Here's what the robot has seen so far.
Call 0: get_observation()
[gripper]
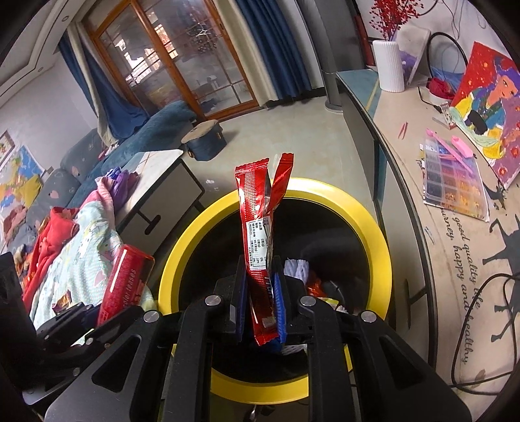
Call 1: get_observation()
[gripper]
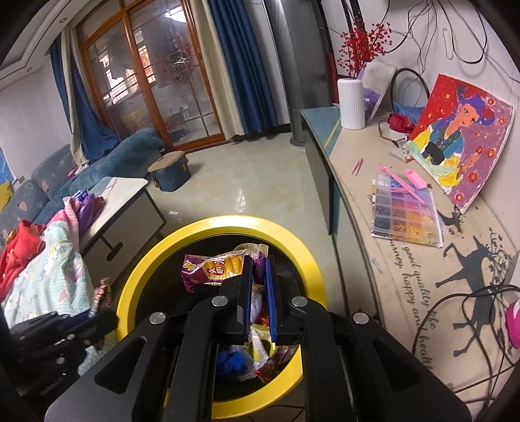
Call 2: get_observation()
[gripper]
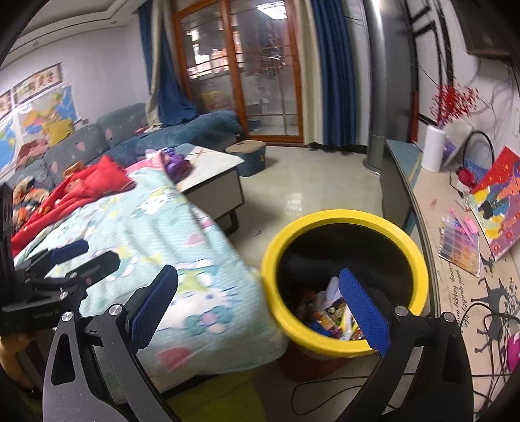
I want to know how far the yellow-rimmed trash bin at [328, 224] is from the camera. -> approximately 37 centimeters
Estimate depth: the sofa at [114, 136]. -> approximately 208 centimeters
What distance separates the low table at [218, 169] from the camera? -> approximately 87 centimeters
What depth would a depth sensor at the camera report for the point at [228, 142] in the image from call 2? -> approximately 215 centimeters
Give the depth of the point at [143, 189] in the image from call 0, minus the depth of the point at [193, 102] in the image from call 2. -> -167 centimeters
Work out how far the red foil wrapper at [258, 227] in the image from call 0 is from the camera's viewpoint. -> approximately 11 centimeters
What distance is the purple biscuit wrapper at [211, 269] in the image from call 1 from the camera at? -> approximately 14 centimeters
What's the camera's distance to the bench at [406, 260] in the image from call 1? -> approximately 25 centimeters
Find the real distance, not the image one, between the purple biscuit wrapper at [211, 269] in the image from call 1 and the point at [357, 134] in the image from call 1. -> approximately 68 centimeters
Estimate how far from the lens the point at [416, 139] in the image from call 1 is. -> approximately 41 centimeters
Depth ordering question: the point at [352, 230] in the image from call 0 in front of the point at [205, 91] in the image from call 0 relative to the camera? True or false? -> true
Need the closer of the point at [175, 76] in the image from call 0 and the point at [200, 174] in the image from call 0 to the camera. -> the point at [200, 174] in the image from call 0
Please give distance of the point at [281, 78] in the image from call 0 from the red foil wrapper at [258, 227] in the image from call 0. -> approximately 182 centimeters
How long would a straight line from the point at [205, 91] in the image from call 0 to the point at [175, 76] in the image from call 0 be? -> approximately 44 centimeters
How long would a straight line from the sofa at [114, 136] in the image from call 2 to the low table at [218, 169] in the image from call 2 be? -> approximately 236 centimeters
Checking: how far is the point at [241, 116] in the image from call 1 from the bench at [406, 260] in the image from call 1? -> approximately 176 centimeters
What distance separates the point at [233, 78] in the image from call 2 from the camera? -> approximately 201 centimeters
